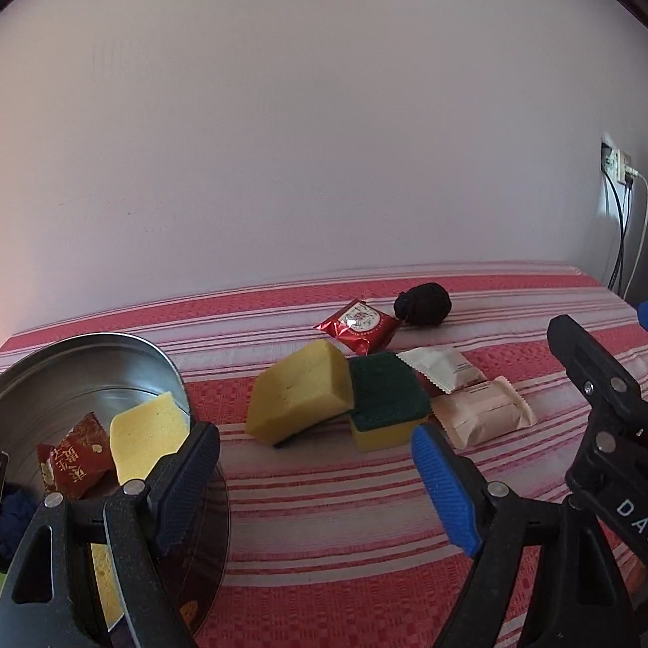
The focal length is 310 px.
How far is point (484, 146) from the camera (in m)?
0.34
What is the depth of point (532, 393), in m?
0.21
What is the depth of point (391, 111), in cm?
30.4
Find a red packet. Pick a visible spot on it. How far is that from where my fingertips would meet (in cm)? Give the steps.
Where the fingertips would meet: pixel (310, 421), depth ≈ 13.1 cm
Red packet: pixel (359, 327), depth ≈ 25.6 cm
Ahead = object depth - fingertip depth = 25.6 - 13.1 = 12.5 cm
Right of the fingertips ≈ 4.1 cm
Down from the fingertips ≈ -4.6 cm
Straight-line distance = √(ahead² + right² + down²) = √(12.5² + 4.1² + (-4.6)²) = 13.9 cm
